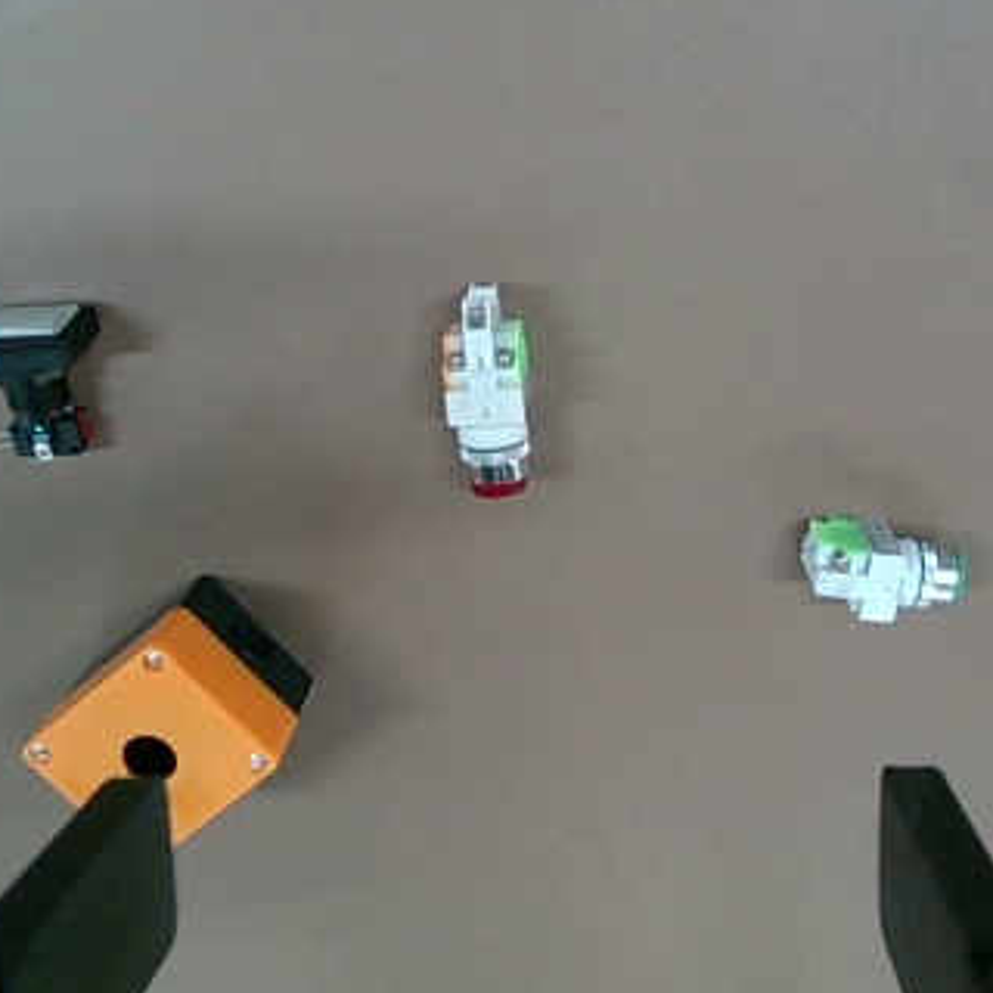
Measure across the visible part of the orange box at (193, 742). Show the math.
Real size ≈ 7.5 cm
Edge pixels: (109, 658), (243, 792)
Size in pixels = √((243 - 109)² + (792 - 658)²) = 190 px
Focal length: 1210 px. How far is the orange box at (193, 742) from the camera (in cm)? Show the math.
Distance from the camera = focal length × real size / size in pixels = 1210 × 7.5 / 190 = 47.8 cm
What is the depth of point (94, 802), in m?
0.14
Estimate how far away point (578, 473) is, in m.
0.52
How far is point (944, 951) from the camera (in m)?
0.12
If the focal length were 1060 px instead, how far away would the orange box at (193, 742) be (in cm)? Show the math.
Distance from the camera = focal length × real size / size in pixels = 1060 × 7.5 / 190 = 41.8 cm
